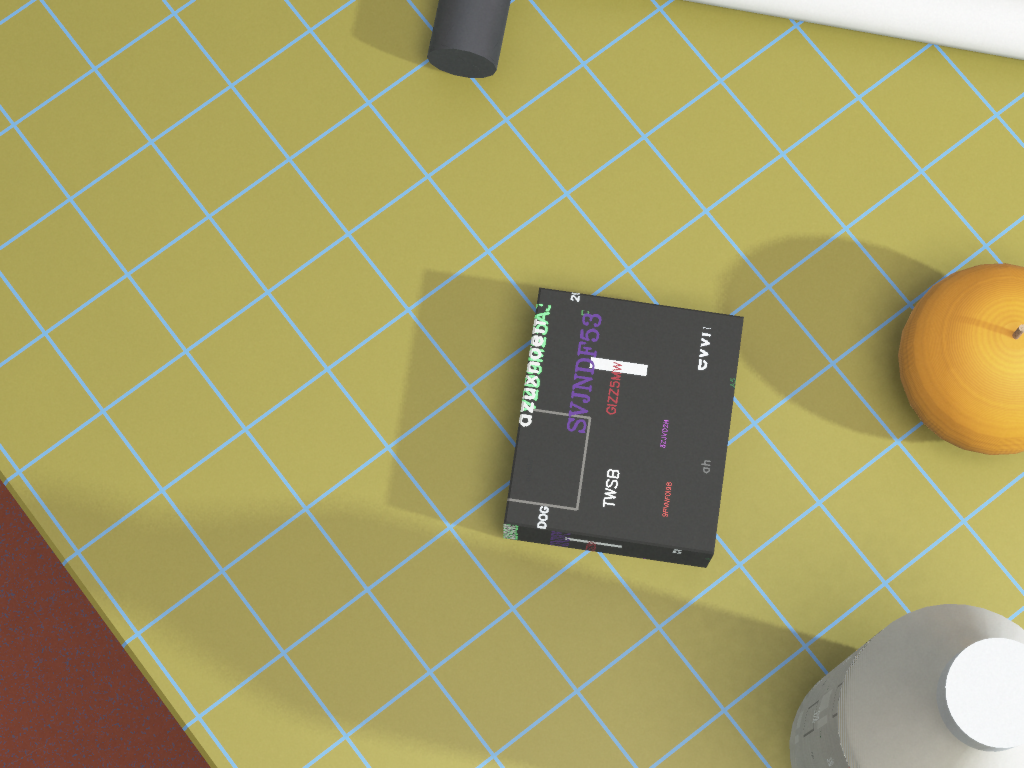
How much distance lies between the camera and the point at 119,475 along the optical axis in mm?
816

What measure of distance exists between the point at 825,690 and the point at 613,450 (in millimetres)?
119

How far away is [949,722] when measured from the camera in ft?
2.00

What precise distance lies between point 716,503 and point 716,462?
15 mm

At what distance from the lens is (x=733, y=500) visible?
2.674 ft

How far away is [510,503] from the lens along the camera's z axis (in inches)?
30.82

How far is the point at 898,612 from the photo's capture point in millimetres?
805

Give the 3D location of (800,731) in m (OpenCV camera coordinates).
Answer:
(0.100, 0.120, 0.766)

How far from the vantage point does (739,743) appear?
2.603 ft

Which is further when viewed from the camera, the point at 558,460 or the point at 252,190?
the point at 252,190

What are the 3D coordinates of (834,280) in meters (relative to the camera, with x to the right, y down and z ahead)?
(0.122, -0.039, 0.836)

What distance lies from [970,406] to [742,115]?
0.508ft

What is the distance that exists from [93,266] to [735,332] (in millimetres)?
242

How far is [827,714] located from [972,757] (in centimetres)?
8.1

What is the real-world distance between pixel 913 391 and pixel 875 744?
17.4 centimetres

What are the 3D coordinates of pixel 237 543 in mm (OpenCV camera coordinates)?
(-100, 58, 810)

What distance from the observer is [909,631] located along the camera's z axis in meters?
0.66

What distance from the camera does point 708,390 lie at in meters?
0.79

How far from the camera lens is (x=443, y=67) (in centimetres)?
84.9
